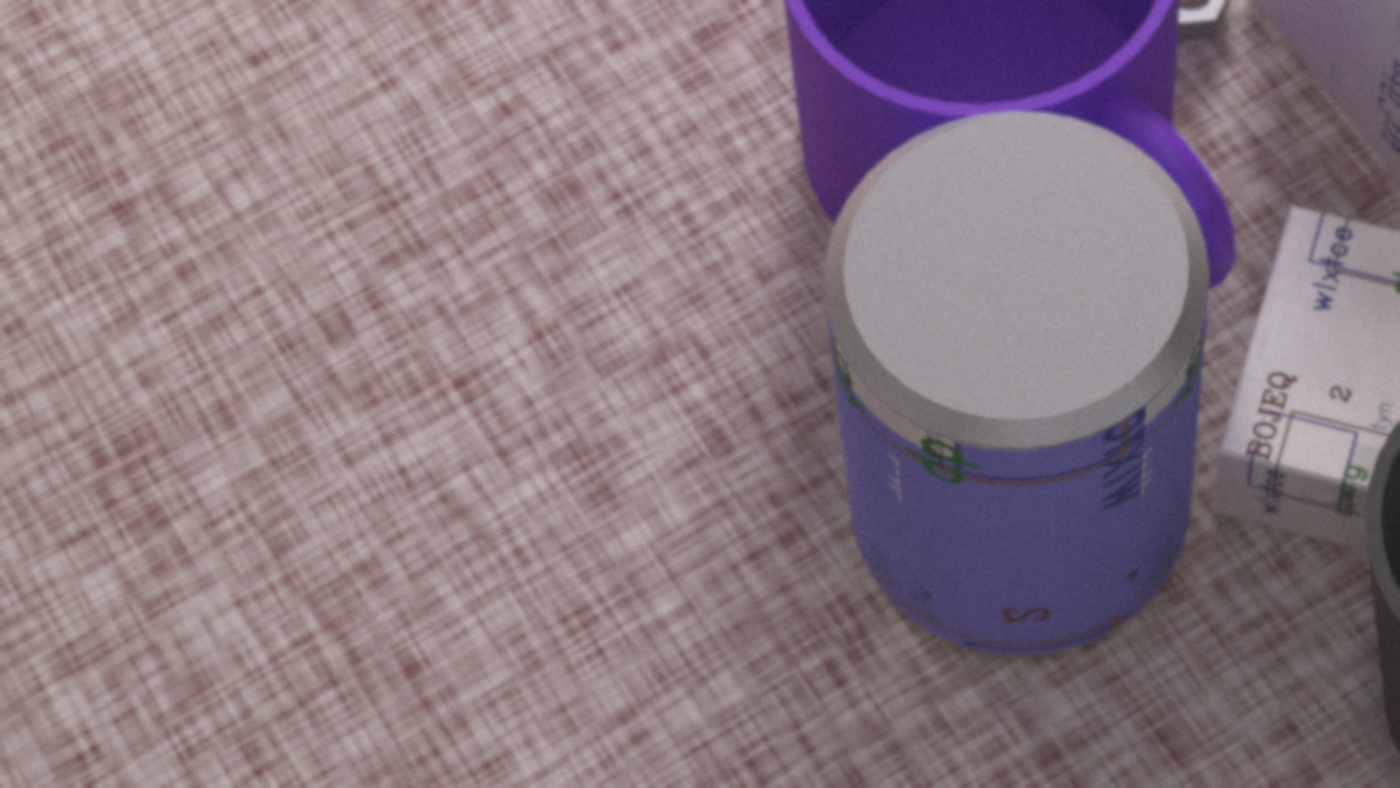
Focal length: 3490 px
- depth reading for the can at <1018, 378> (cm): 66
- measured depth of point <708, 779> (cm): 74
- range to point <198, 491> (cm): 79
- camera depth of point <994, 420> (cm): 66
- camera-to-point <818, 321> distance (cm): 79
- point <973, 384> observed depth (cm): 66
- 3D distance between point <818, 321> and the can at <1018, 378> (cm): 14
